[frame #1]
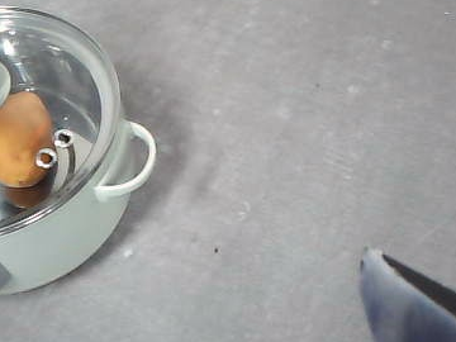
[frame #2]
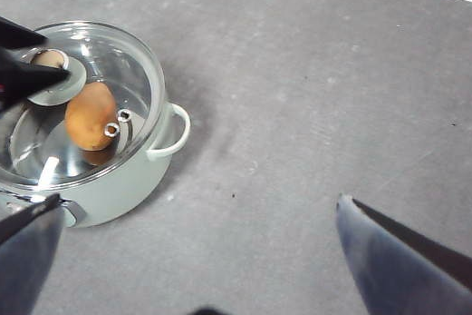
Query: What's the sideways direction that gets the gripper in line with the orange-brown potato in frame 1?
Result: left
